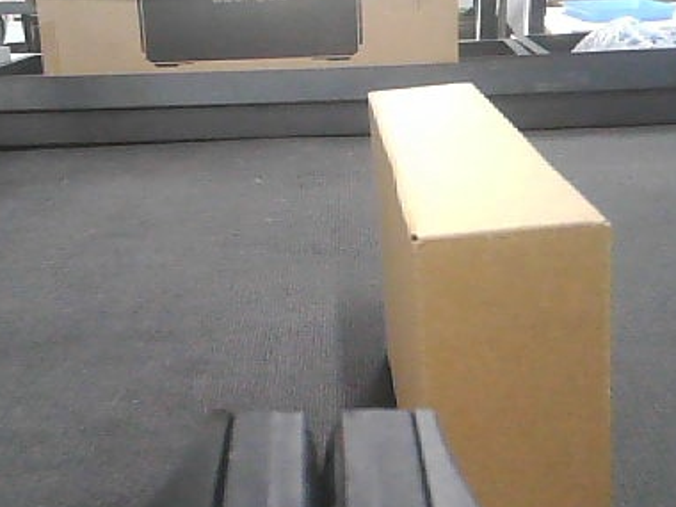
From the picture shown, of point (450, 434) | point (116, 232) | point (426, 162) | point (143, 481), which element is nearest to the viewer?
point (450, 434)

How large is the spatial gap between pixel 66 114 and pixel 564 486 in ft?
2.727

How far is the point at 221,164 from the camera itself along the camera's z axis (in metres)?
0.890

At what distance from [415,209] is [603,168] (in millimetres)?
616

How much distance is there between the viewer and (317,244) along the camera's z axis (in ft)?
2.182

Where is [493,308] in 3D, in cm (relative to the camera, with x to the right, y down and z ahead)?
(4.3, 1.5, 24.4)

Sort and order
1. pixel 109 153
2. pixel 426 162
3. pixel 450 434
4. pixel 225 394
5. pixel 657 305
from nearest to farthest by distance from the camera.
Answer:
pixel 450 434 < pixel 426 162 < pixel 225 394 < pixel 657 305 < pixel 109 153

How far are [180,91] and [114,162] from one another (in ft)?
0.365

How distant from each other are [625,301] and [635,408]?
12.6cm

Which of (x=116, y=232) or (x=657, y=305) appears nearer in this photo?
(x=657, y=305)

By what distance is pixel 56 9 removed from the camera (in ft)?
3.139

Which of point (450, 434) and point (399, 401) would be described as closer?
point (450, 434)

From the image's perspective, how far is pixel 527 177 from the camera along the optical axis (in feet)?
0.915

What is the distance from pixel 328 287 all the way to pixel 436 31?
0.498 meters

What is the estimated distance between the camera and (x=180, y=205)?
30.51 inches

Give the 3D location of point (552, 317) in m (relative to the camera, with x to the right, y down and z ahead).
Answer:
(0.059, 0.018, 0.247)

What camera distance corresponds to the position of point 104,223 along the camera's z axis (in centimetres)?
73.7

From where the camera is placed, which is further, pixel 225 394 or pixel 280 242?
pixel 280 242

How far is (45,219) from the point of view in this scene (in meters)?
0.757

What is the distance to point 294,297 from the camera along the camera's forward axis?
577mm

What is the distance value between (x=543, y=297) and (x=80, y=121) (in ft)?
2.719

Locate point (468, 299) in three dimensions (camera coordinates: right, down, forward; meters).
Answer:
(0.036, 0.013, 0.242)

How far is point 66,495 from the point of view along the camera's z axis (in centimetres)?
38.8
